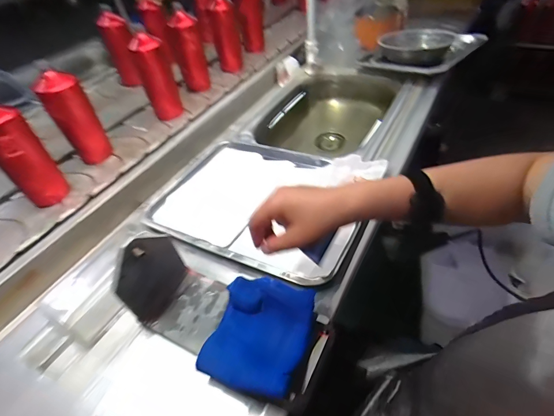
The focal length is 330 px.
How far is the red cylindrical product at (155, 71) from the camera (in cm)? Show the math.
Edges: (140, 32), (174, 119)
True size ~ 22.0 cm
Size in the image = sqrt((174 - 140)**2 + (119 - 32)**2) = 93 px
Distance from the camera = focal length * true size / size in the image = 330 * 22.0 / 93 = 78.1 cm
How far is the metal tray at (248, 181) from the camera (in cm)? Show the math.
Edges: (152, 205), (336, 273)
True size ~ 36.1 cm
Size in the image = sqrt((336 - 152)**2 + (273 - 205)**2) = 196 px
Distance from the camera = focal length * true size / size in the image = 330 * 36.1 / 196 = 60.8 cm
